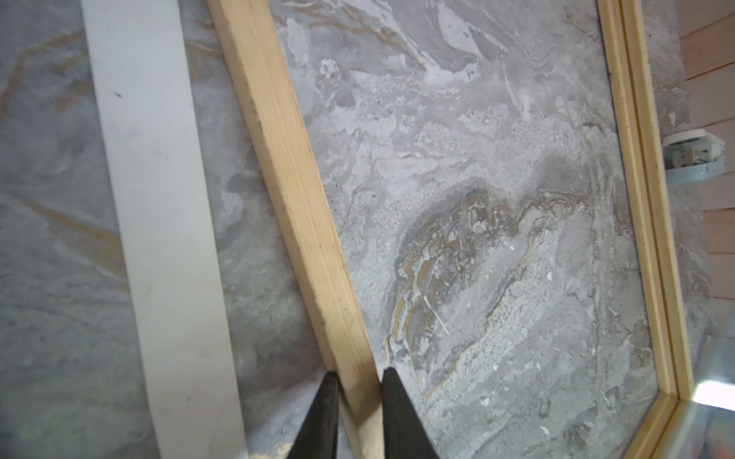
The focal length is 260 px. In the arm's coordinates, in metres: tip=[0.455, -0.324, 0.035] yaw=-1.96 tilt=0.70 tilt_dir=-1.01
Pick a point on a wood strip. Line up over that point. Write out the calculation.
Wood strip: at (243, 20)
Where the gripper would land: (357, 385)
Offset right in the picture ≈ -0.041 m
Offset up in the picture ≈ 0.119 m
Picture right, in the arm's axes = (cos(yaw), sin(yaw)) = (cos(-1.96), sin(-1.96)) = (-0.379, -0.925)
Picture up, in the arm's axes = (-sin(yaw), cos(yaw)) = (0.925, -0.379)
Move = offset right · picture right + offset up · picture up = -0.041 · (-0.379, -0.925) + 0.119 · (0.925, -0.379) = (0.126, -0.007) m
New position = tip + move = (0.455, -0.324) + (0.126, -0.007) = (0.581, -0.331) m
Length of the move = √(0.126² + (-0.007)²) = 0.126 m
Lined up before moving (within 0.02 m)? 0.126 ≥ 0.02, so no
